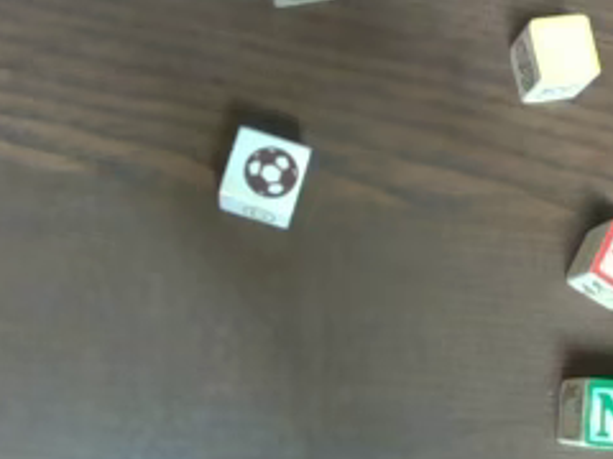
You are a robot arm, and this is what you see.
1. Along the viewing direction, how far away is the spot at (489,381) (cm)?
The spot at (489,381) sits about 36.6 centimetres away.
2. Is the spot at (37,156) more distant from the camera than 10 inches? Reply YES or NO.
YES
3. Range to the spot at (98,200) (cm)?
Approximately 36.9 centimetres.
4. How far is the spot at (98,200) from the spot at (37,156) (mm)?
Roughly 30 millimetres in a straight line.
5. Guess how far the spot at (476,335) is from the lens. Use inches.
I'd estimate 14.6 inches.
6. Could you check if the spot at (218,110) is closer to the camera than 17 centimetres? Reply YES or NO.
NO
